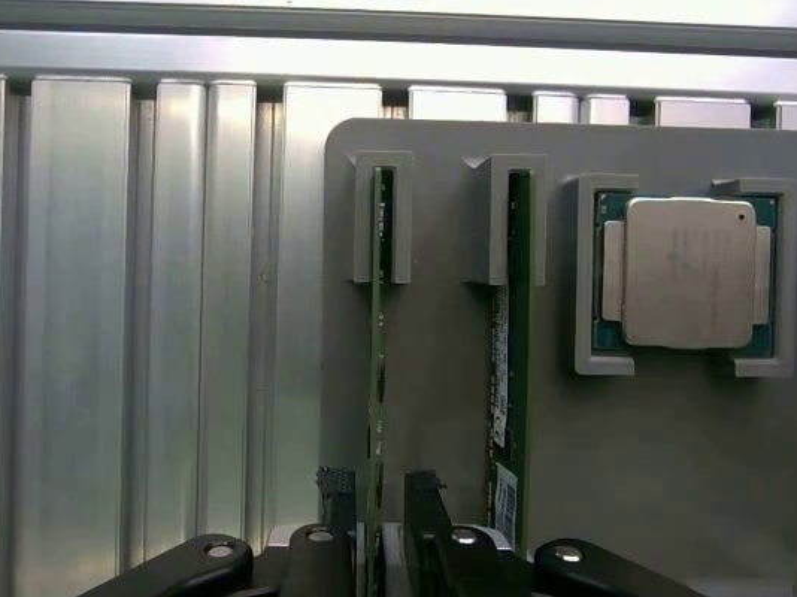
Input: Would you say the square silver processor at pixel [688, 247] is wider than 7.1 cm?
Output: nope
